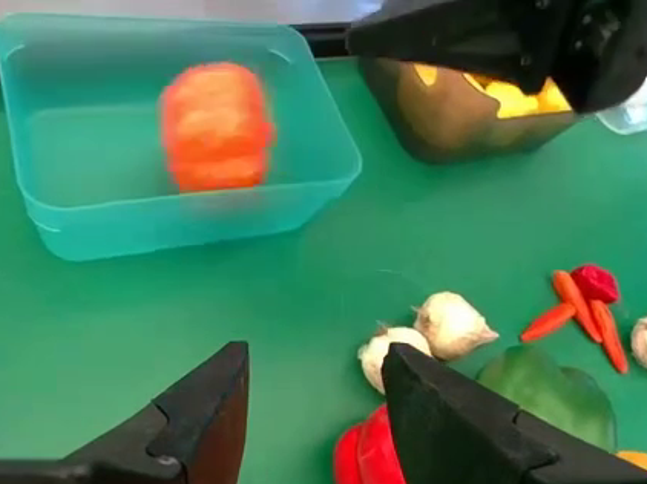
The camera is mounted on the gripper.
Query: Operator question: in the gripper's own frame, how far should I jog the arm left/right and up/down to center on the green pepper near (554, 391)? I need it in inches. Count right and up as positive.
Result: +5.8, -3.5
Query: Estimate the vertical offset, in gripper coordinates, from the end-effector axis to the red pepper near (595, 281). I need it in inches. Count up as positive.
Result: -2.9
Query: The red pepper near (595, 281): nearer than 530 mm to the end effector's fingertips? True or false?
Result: true
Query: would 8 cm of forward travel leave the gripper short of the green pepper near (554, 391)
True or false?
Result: true
